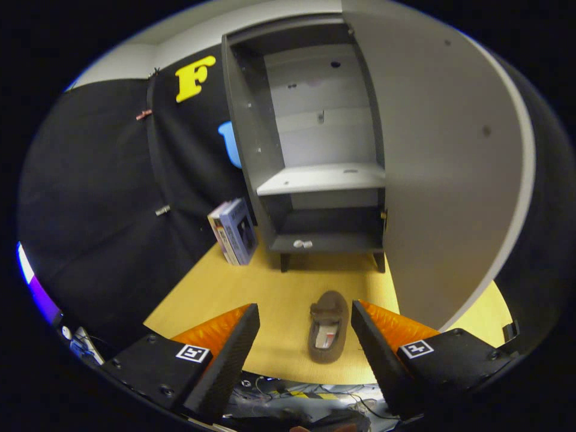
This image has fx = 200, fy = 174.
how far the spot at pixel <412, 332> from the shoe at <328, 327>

39.4 cm

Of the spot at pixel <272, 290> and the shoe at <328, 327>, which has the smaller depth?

the shoe at <328, 327>

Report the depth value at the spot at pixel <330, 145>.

65.4 cm

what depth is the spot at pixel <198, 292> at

64.2 cm

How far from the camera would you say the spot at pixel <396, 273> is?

36.5 cm

